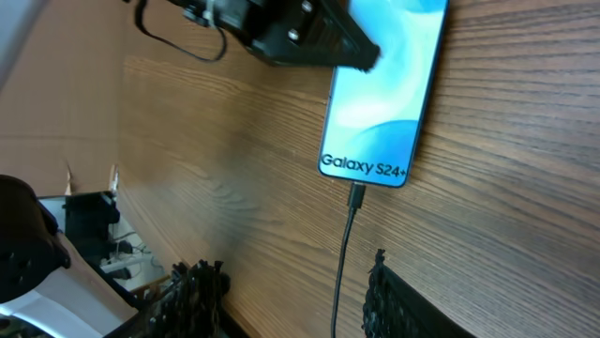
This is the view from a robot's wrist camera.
Prompt: Along the line the hand is pointing, how far ahead of the fingertips does the phone seen at column 378, row 98 lie?
Response: 16.5 centimeters

Prompt: Would the tool's pointing direction hit within 4 centimeters of the phone seen at column 378, row 98? True or false?
Response: false

